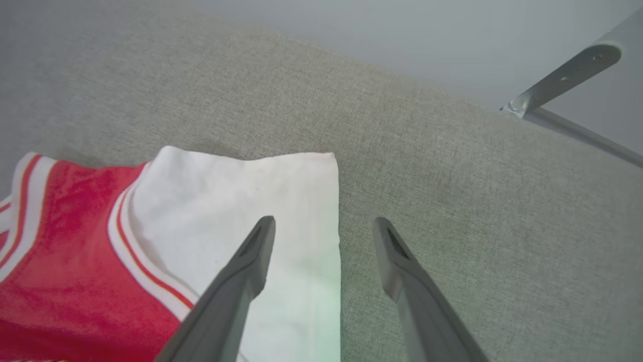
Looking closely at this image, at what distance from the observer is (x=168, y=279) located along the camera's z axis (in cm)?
15.5

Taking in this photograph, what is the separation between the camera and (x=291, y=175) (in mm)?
177

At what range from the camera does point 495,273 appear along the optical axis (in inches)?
6.72

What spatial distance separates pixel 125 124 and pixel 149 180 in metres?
0.056

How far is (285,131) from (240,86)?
0.176ft

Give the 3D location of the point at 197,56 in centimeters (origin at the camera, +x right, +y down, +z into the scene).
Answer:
(-10.1, -10.1, 20.1)

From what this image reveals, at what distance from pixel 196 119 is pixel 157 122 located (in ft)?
0.093

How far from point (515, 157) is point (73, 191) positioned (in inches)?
12.93

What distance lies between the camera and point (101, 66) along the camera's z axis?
194mm

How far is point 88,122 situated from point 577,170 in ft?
1.262

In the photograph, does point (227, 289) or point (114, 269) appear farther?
point (114, 269)

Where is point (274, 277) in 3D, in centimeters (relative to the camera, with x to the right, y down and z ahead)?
(-2.9, 6.3, 15.8)

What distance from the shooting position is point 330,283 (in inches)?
6.27

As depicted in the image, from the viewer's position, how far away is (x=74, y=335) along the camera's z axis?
5.83 inches

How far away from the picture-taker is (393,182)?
0.593ft

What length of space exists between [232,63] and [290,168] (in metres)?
0.103

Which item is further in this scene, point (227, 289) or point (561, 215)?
point (561, 215)

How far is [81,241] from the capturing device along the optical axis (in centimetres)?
16.0

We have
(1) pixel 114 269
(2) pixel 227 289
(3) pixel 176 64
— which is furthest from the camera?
(3) pixel 176 64

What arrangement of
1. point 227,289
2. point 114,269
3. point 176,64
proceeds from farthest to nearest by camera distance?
point 176,64
point 114,269
point 227,289

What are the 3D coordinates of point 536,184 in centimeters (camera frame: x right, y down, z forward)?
(16.7, 0.4, 18.7)

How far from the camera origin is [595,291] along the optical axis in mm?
175

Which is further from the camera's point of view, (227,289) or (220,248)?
(220,248)
